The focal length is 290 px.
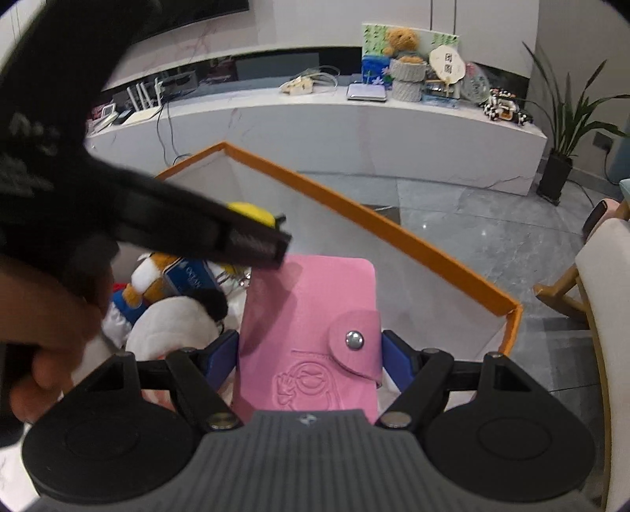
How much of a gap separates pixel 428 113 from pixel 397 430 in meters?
1.080

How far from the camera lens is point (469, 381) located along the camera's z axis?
3.16 inches

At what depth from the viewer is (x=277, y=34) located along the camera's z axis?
0.943 metres

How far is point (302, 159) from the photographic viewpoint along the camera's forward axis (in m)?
1.120

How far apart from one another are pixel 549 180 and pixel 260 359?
1434mm

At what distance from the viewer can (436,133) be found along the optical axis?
36.84 inches

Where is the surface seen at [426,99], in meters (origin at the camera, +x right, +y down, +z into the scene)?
(0.435, -0.619, 0.924)

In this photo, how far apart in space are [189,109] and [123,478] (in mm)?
1328

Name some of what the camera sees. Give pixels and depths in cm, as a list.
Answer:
- plush toy (165, 319): 19.0 cm
- pink wallet (311, 327): 12.9 cm
- small blue carton (189, 276): 24.0 cm

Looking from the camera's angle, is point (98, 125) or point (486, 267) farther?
point (98, 125)

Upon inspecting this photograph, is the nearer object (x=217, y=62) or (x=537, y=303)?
(x=537, y=303)

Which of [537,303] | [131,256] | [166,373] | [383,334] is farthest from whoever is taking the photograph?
[537,303]

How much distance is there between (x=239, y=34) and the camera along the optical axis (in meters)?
0.945

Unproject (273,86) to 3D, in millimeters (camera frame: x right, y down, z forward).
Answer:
(-167, -808, 1163)

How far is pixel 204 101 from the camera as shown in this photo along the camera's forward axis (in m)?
1.108

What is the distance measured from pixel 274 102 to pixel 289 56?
32.4 cm

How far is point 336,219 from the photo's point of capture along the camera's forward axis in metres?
0.209

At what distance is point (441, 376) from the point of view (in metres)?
0.076
